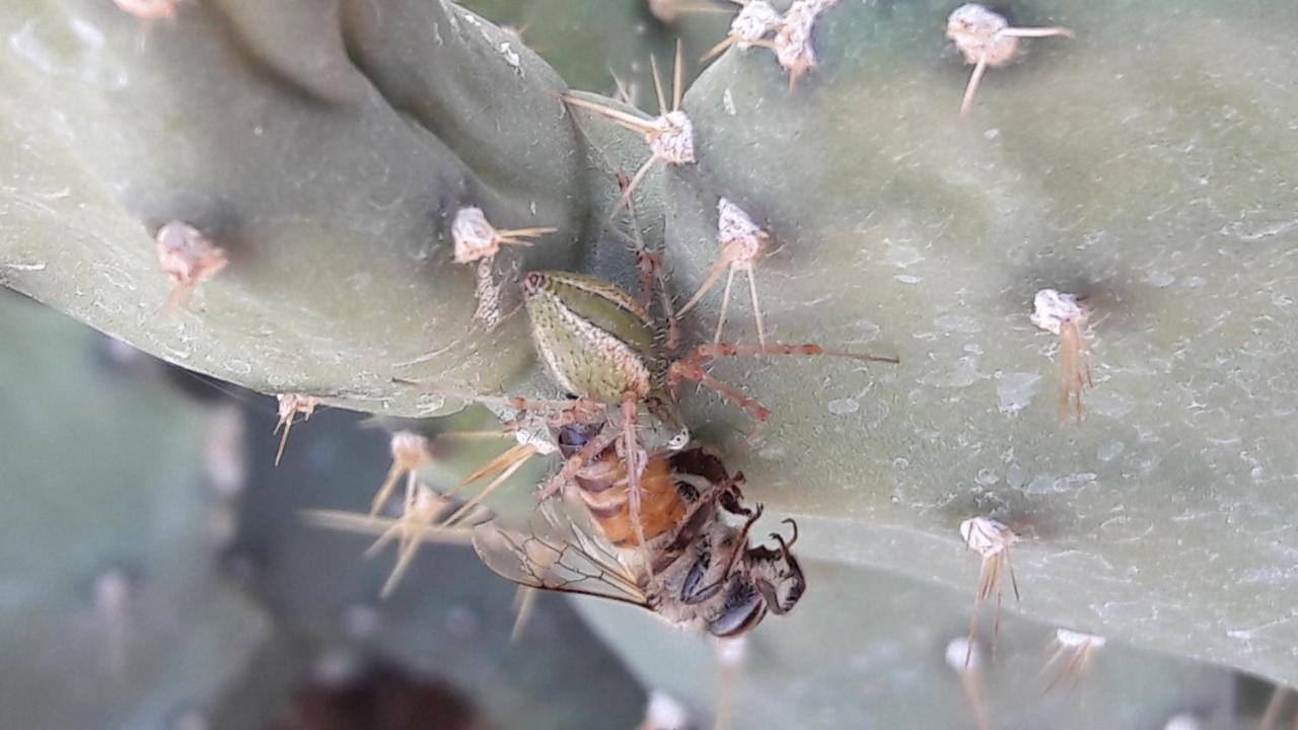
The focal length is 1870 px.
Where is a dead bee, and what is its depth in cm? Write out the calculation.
Pixel: (673, 544)
Edge pixels: (479, 526), (801, 571)
Size in pixels = √((801 - 479)² + (571 - 526)²) = 325 px
Actual size ≈ 1.6 cm
Depth = focal length × actual size / size in pixels = 1870 × 1.6 / 325 = 9.2 cm
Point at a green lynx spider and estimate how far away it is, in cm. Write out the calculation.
Pixel: (622, 372)
Edge pixels: (536, 345), (894, 360)
Size in pixels = √((894 - 536)² + (360 - 345)²) = 358 px
Actual size ≈ 1.5 cm
Depth = focal length × actual size / size in pixels = 1870 × 1.5 / 358 = 7.8 cm
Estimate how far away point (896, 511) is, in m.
0.084
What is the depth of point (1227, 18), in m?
0.067
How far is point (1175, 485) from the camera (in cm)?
8.1
